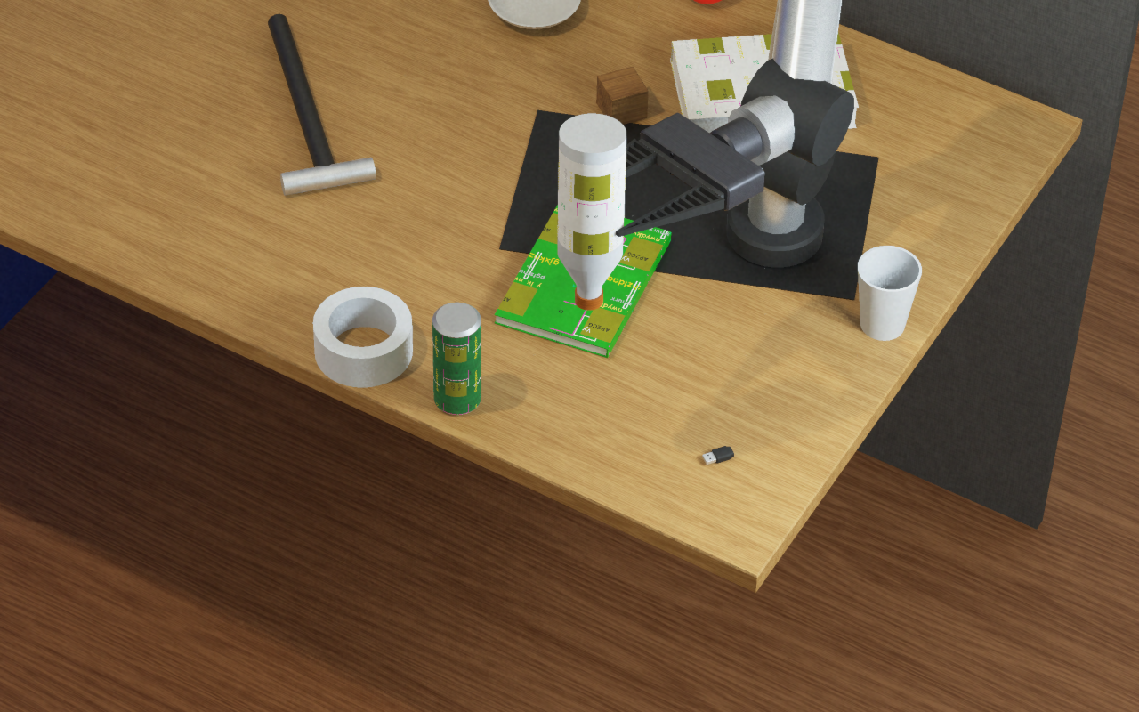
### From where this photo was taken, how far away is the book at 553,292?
3.8 m.

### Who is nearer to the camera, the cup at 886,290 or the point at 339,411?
The cup at 886,290.

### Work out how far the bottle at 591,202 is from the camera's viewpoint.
3.3 m.

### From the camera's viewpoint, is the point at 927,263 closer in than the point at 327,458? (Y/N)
Y.

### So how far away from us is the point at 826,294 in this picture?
3.8 m.

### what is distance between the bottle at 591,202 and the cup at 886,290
0.5 m.

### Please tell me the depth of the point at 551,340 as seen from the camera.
3.7 m.

